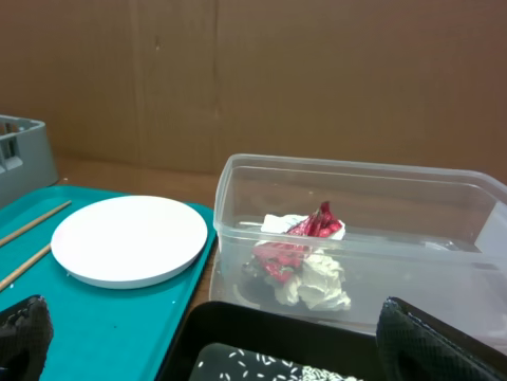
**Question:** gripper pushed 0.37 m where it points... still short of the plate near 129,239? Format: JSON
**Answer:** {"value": false}

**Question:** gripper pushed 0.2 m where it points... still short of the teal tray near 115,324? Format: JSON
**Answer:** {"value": false}

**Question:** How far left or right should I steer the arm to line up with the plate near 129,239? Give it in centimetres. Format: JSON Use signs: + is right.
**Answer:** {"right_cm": -10.7}

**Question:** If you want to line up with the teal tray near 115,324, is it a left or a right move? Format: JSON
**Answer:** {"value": "left"}

